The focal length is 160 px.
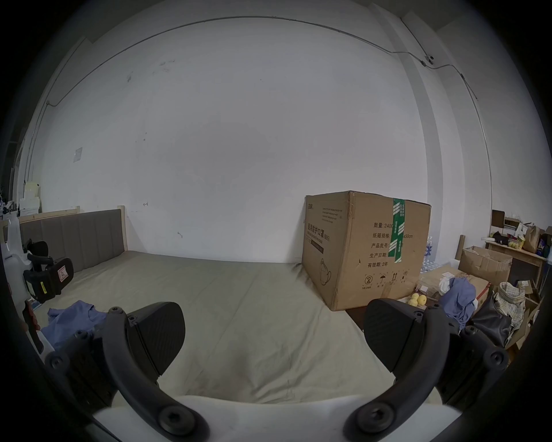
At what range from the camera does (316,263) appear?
34.21 inches

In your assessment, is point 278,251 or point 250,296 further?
point 278,251

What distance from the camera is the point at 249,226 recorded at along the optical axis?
1.141 metres

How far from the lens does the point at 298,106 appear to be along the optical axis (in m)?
1.057

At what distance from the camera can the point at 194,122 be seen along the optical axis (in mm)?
1004

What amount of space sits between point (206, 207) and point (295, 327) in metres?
0.947

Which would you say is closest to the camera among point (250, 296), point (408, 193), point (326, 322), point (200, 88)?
point (326, 322)

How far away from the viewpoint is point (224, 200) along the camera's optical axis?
1.102m

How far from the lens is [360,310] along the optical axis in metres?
0.585

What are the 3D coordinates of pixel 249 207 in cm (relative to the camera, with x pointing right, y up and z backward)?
(-18.4, 10.1, -112.4)

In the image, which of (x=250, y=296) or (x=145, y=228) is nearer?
(x=250, y=296)

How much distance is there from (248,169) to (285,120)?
47.2 centimetres

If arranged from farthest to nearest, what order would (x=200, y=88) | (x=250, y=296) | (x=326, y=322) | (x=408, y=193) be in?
(x=408, y=193) > (x=200, y=88) > (x=250, y=296) > (x=326, y=322)

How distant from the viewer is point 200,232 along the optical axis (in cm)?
111.0

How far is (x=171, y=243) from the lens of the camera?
3.593ft

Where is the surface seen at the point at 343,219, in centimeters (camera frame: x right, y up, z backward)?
(25.9, 0.8, -59.1)

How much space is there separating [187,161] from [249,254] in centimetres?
82.9

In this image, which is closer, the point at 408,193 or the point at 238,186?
the point at 238,186

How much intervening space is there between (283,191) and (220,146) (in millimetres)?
568

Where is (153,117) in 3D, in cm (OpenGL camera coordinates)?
(-104.3, 88.9, -94.5)

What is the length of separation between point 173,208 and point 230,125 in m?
0.747

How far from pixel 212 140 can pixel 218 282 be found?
955 mm

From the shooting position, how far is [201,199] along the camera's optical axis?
1.085 meters
